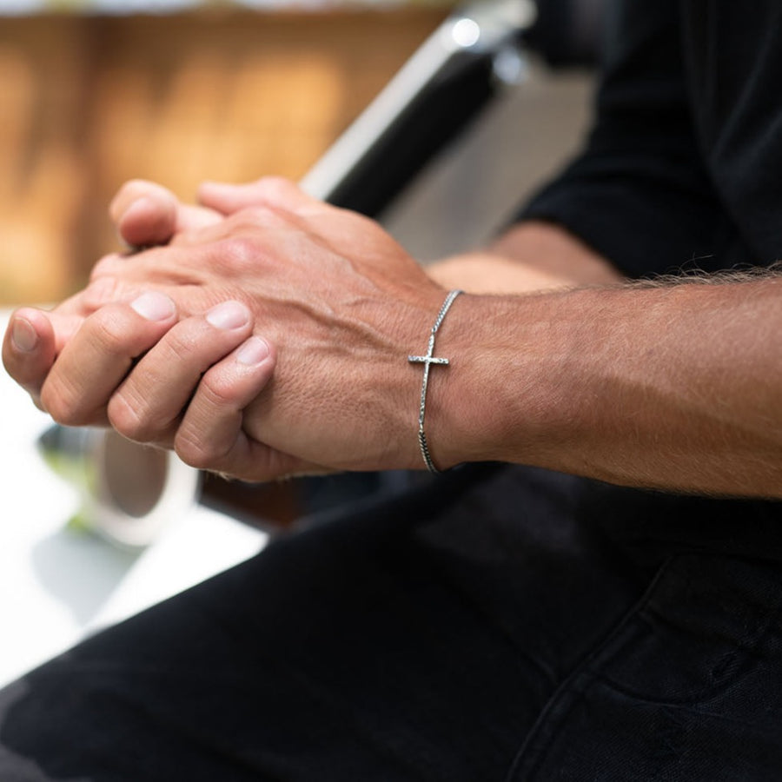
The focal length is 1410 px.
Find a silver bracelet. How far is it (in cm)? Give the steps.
Position in the image: (425, 382)
Opposite edges: (427, 467), (453, 290)
Size in pixels = √((453 - 427)² + (467 - 290)²) = 179 px
Actual size ≈ 6.3 cm
Distance from the camera = focal length × actual size / size in pixels = 1410 × 6.3 / 179 = 49.6 cm
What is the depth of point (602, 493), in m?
0.54
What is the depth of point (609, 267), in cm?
63.9
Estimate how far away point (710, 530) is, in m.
0.49
